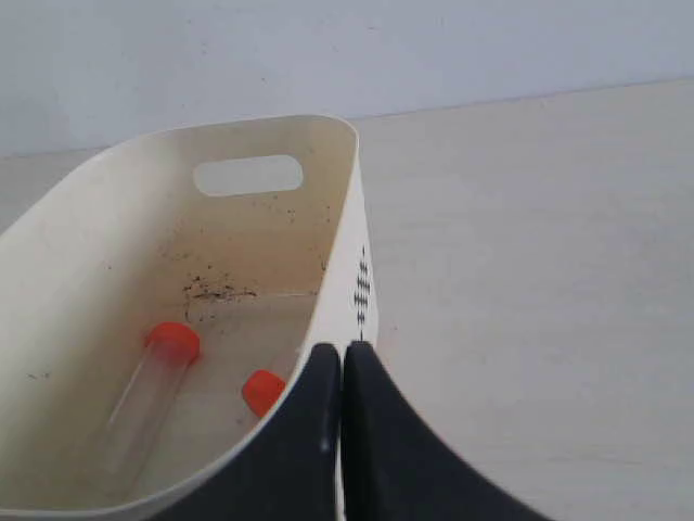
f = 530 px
Operator: What's the camera-distance offset of point (252, 169) beyond point (543, 314)?
Robot: Taking point (543, 314) as the reference, point (252, 169) is farther away by 251 mm.
Operator: Tell me the distance from the viewpoint to point (553, 52).
Robot: The image puts point (553, 52) at a depth of 591 mm.
Operator: Point (252, 169) to point (543, 314), how far?
Robot: Between point (252, 169) and point (543, 314), the distance is 365 mm.
